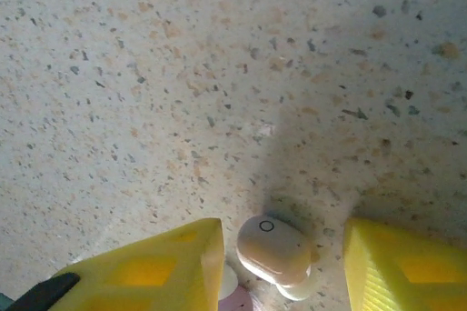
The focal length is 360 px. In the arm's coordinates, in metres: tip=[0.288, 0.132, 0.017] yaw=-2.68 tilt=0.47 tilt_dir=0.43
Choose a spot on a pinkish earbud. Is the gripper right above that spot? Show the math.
Pinkish earbud: pixel (274, 248)
Where the gripper would land: (284, 233)
Offset right in the image ~ -0.002 m
Offset up in the image ~ -0.004 m
Image right, in the arm's axes = (cos(yaw), sin(yaw)) = (cos(-2.68), sin(-2.68)) = (-0.895, -0.445)
Image up, in the arm's axes = (-sin(yaw), cos(yaw)) = (0.445, -0.895)
Move = offset right * image right + offset up * image up = -0.002 * (-0.895, -0.445) + (-0.004) * (0.445, -0.895) = (0.000, 0.004) m
Goal = tip + move = (0.288, 0.132) + (0.000, 0.004) = (0.288, 0.136) m
Distance to move = sqrt(0.000**2 + 0.004**2) = 0.004 m
Lined up (within 0.02 m)? 0.004 < 0.02, so yes
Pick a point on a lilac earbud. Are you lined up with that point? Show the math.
Lilac earbud: pixel (235, 305)
Where the gripper would land: (284, 233)
Offset right in the image ~ -0.020 m
Offset up in the image ~ -0.045 m
Image right, in the arm's axes = (cos(yaw), sin(yaw)) = (cos(-2.68), sin(-2.68)) = (-0.895, -0.445)
Image up, in the arm's axes = (-sin(yaw), cos(yaw)) = (0.445, -0.895)
Move = offset right * image right + offset up * image up = -0.020 * (-0.895, -0.445) + (-0.045) * (0.445, -0.895) = (-0.002, 0.049) m
Goal = tip + move = (0.288, 0.132) + (-0.002, 0.049) = (0.286, 0.181) m
Distance to move = sqrt((-0.002)**2 + 0.049**2) = 0.049 m
Lined up (within 0.02 m)? 0.049 >= 0.02, so no
